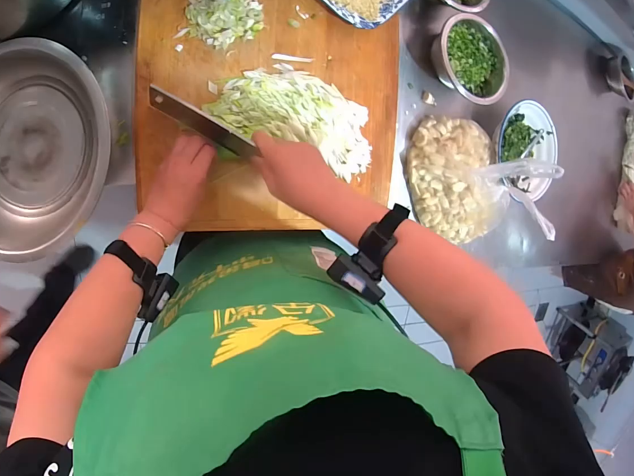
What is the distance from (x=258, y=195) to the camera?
556 millimetres

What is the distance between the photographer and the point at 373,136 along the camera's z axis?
22.77 inches

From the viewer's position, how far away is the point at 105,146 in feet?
1.283

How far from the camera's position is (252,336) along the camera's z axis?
21.3 centimetres

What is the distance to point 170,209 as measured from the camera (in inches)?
17.08

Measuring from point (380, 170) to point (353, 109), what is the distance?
119 millimetres

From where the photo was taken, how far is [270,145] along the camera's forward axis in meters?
0.427

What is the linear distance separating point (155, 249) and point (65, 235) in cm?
16.7

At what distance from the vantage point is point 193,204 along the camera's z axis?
445 millimetres

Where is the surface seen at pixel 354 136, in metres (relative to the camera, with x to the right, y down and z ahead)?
(0.066, -0.169, 0.559)

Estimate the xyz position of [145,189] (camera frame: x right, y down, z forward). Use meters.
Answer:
(-0.257, -0.078, 0.478)

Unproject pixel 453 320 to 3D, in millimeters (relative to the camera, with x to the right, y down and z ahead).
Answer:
(141, 79, 326)

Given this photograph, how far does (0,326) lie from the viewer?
476mm

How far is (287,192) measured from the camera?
421mm
